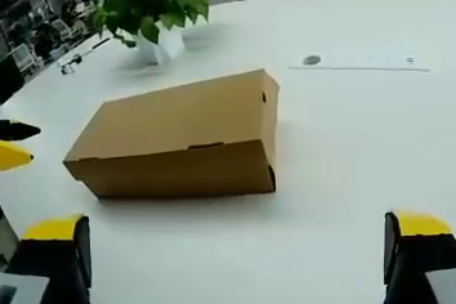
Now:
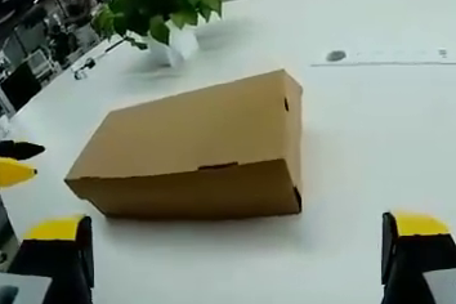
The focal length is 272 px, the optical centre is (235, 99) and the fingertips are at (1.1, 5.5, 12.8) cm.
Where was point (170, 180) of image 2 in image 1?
[163, 160]
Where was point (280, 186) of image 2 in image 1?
[257, 164]
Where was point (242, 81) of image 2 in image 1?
[225, 78]
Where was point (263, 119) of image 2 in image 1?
[243, 108]
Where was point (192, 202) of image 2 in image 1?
[180, 181]
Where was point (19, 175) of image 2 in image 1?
[15, 160]
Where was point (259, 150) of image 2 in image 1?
[241, 133]
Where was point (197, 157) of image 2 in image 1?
[188, 139]
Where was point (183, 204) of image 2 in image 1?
[172, 182]
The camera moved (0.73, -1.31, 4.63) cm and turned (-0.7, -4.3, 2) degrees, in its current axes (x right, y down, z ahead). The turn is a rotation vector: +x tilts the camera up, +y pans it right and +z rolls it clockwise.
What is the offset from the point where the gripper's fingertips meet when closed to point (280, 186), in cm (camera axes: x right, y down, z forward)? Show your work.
Same point in image 1: (257, 164)
Lens distortion: too large to triangulate
Estimated depth ≈ 23.6 cm
Right of the camera ≈ 4.0 cm
Down from the camera ≈ 7.9 cm
From the fingertips = (right, down, depth) − fingertips = (4.0, 7.9, 23.6) − (1.1, 5.5, 12.8) = (2.9, 2.4, 10.8) cm
Would closing now pinch that exact spot? no
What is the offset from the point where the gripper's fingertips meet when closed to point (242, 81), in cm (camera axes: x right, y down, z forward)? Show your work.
Same point in image 1: (225, 78)
Lens distortion: small
Corrected for the turn = (225, 78) rotated by (0.7, 4.3, -2) degrees = (245, 75)
Shift in y = 75 − 81 = -6 px, too small to triangulate
Estimated depth ≈ 34.1 cm
Right of the camera = (x − centre x) × depth ÷ focal length = (242 − 235) × 34.1 ÷ 272 = 0.9 cm
Down from the camera = (y − centre y) × depth ÷ focal length = (81 − 99) × 34.1 ÷ 272 = -2.3 cm
From the fingertips = (right, down, depth) − fingertips = (0.9, -2.3, 34.1) − (1.1, 5.5, 12.8) = (-0.2, -7.8, 21.3) cm
Would closing now pinch that exact spot? no
